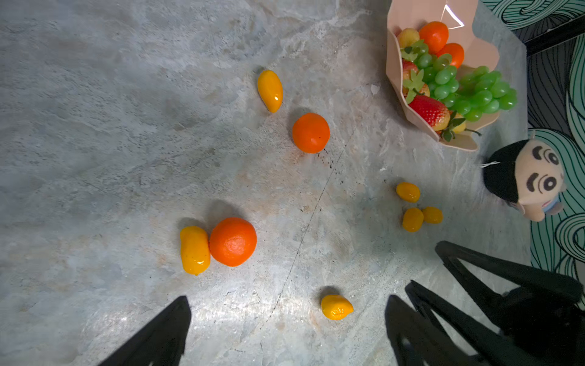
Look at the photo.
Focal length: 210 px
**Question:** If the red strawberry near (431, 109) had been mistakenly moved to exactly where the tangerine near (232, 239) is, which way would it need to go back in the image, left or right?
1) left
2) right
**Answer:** 2

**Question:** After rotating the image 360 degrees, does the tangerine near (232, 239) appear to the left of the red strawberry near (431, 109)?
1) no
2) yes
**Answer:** 2

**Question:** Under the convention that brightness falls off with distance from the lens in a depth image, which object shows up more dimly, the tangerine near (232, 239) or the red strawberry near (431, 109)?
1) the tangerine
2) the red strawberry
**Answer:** 2

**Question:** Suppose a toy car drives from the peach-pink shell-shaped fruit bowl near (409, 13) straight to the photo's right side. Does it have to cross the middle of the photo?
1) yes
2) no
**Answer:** 2

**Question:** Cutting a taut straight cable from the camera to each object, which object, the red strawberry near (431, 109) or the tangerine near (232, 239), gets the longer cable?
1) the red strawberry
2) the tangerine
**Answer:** 1

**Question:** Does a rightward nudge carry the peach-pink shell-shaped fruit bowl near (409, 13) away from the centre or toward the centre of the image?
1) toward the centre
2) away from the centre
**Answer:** 2

